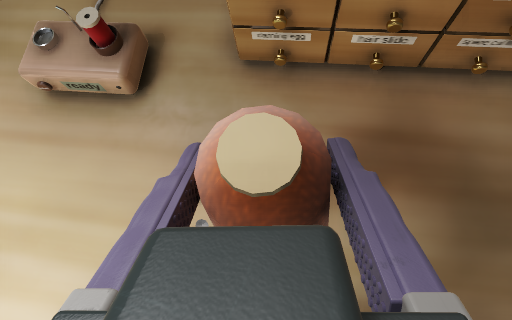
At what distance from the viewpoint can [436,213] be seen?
1.147 feet

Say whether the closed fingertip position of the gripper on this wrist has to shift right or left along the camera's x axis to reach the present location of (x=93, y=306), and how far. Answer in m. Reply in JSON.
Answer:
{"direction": "left", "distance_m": 0.044}

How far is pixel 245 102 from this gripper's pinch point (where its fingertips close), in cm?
25.6

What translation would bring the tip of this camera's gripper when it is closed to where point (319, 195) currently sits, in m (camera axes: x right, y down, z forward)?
(0.016, 0.016, -0.059)

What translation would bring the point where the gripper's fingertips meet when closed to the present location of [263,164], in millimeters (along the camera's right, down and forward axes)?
(-4, 5, -69)

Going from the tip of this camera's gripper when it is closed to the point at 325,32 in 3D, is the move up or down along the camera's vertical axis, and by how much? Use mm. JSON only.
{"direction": "up", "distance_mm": 143}

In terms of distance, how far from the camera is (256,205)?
10.1 centimetres

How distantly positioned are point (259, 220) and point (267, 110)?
4.0cm

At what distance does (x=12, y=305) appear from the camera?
1.171 feet

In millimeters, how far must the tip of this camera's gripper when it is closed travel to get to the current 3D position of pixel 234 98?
263

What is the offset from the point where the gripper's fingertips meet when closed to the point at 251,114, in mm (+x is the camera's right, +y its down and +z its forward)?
(-8, -12, -63)

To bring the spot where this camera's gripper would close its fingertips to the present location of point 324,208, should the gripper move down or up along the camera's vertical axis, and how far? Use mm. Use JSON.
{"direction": "down", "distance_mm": 23}

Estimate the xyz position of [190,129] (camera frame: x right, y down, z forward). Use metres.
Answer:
(-0.086, -0.040, 0.408)

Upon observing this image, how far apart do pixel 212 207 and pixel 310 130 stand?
0.149 ft

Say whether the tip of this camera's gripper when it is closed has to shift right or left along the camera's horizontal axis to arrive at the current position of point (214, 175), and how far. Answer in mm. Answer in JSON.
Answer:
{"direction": "left", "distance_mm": 20}

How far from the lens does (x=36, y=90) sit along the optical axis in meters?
0.448

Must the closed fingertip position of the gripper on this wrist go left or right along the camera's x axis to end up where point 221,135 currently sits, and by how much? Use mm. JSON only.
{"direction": "left", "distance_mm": 18}

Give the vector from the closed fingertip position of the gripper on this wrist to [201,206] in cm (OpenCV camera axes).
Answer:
(-7.2, 5.9, 20.6)

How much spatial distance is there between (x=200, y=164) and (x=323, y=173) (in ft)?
0.147

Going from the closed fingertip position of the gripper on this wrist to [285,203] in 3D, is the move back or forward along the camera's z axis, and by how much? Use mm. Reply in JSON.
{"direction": "back", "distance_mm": 66}
